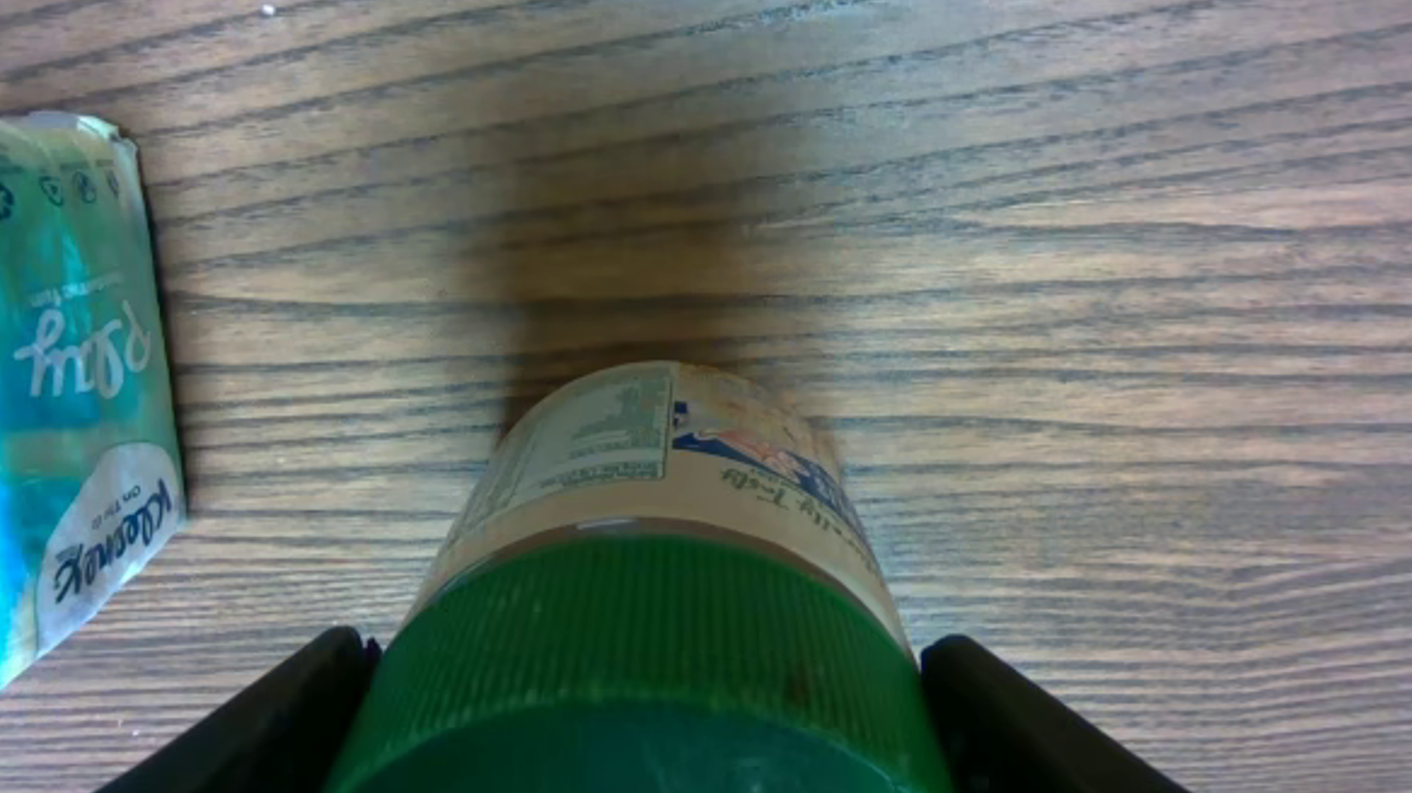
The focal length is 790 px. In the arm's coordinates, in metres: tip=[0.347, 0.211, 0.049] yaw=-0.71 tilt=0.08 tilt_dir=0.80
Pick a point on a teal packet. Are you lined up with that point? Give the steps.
Teal packet: at (42, 446)
Going straight down, the gripper lands at: (672, 475)
Offset right in the picture ≈ -0.085 m
Offset up in the picture ≈ 0.021 m
Picture right, in the arm's axes = (cos(yaw), sin(yaw)) = (cos(-0.71), sin(-0.71)) = (0.758, -0.652)
Picture up, in the arm's axes = (-sin(yaw), cos(yaw)) = (0.652, 0.758)
Move = offset right * picture right + offset up * picture up = -0.085 * (0.758, -0.652) + 0.021 * (0.652, 0.758) = (-0.051, 0.071) m
Goal = tip + move = (0.347, 0.211) + (-0.051, 0.071) = (0.296, 0.282) m
Distance to move = sqrt((-0.051)^2 + 0.071^2) = 0.087 m
Lined up (within 0.02 m)? 0.087 >= 0.02, so no
